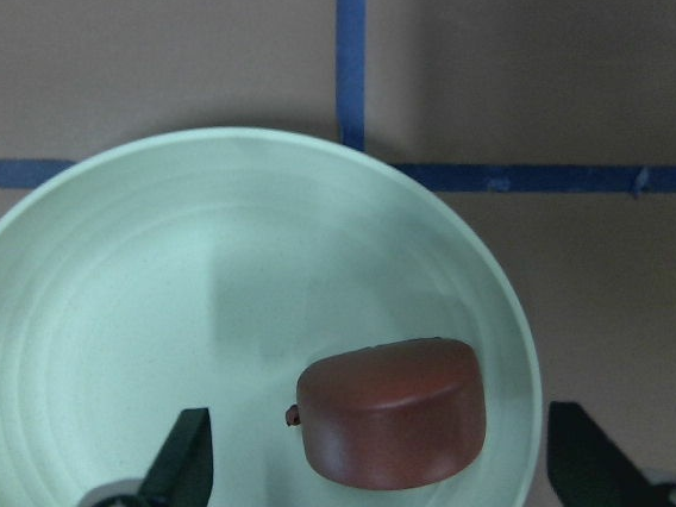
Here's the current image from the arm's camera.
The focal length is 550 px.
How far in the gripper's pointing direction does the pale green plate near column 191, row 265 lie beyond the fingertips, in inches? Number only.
1.3
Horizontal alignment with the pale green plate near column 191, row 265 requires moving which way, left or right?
left
